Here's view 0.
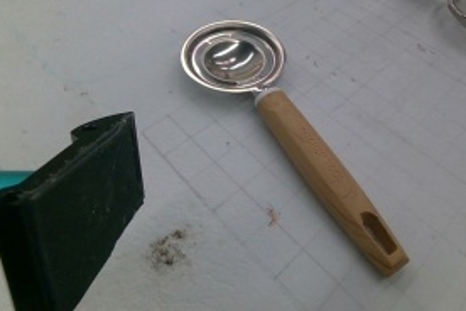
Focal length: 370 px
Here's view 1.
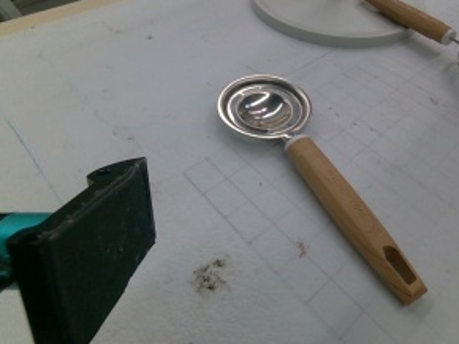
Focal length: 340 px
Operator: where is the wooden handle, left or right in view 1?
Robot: Right
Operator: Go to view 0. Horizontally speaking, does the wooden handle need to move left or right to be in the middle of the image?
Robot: Left
